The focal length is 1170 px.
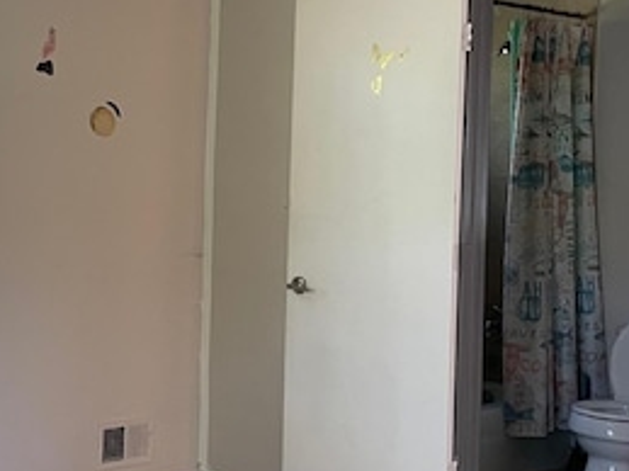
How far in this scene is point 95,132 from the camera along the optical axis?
14.2 feet

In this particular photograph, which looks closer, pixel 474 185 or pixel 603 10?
pixel 474 185

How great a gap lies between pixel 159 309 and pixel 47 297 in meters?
0.56

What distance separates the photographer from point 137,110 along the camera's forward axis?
14.7 ft

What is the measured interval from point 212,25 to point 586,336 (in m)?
2.11

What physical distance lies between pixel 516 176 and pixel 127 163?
1743mm

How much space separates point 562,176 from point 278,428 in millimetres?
1690

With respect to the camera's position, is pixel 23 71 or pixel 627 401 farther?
pixel 627 401

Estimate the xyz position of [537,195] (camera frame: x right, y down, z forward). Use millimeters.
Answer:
(948, -177, 5264)

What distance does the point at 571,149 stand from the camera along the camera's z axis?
207 inches

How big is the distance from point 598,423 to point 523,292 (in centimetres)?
73

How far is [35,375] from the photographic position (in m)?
4.19

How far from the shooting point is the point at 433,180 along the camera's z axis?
400cm

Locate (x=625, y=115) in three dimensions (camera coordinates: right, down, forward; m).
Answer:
(1.31, -0.52, 5.27)

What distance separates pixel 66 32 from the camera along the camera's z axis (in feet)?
13.7

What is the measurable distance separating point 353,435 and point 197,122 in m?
1.40

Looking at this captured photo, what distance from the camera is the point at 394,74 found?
4.08m

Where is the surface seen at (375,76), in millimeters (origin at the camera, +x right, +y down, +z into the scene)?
(205, -553, 4126)

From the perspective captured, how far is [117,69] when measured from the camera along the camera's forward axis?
4.38 metres

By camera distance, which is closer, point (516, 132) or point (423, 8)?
point (423, 8)

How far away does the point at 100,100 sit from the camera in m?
4.33
